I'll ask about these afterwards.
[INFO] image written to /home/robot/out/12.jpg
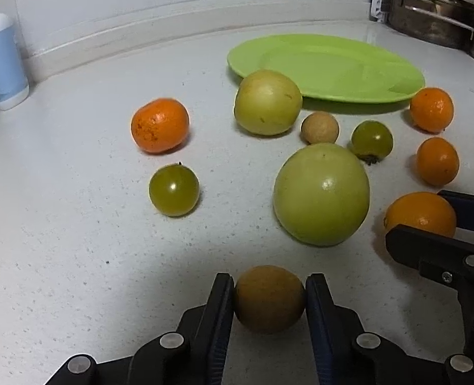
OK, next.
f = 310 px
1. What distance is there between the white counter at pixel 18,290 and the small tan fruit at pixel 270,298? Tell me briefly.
Around 0.144 metres, point to point.
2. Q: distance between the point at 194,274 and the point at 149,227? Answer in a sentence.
That's roughly 0.043 metres.
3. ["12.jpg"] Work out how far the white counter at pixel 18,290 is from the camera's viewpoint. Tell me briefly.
Approximately 0.140 metres.
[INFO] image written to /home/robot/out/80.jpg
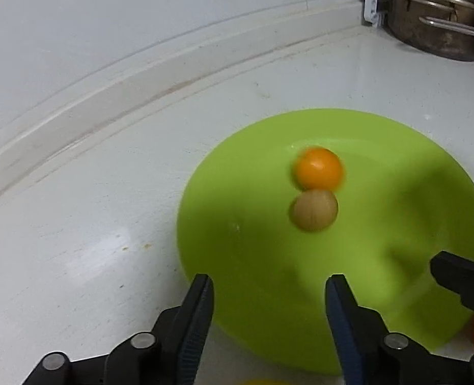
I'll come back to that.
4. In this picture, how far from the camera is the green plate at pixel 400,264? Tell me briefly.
Depth: 0.175 metres.
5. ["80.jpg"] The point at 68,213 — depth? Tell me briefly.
Looks like 0.257 metres.
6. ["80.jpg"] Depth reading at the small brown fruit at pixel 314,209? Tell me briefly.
Approximately 0.191 metres.
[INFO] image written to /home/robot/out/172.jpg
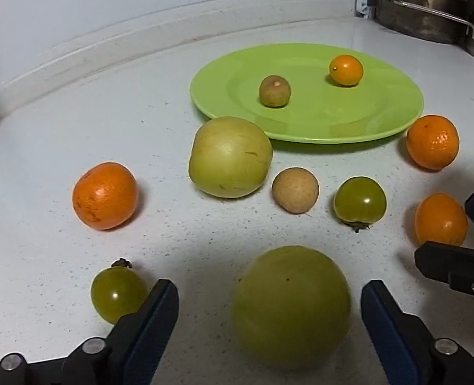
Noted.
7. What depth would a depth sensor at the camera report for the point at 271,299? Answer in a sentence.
It's 0.100 metres away.
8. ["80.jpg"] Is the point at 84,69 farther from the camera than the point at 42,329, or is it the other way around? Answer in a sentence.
That would be the point at 84,69.
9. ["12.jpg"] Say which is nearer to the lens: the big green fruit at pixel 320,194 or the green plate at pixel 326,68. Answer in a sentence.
The closer one is the big green fruit.
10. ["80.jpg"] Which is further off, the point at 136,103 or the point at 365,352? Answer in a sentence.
The point at 136,103, it's more distant.
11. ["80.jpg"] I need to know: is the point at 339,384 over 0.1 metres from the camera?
Yes.
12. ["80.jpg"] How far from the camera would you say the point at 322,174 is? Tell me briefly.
Around 0.214 metres.
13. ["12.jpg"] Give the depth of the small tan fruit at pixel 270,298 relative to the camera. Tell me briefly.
About 0.102 metres from the camera.
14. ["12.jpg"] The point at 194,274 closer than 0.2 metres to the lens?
Yes.
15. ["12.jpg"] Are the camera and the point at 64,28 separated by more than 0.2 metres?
Yes.
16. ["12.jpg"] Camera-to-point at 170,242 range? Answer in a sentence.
Its depth is about 0.163 metres.
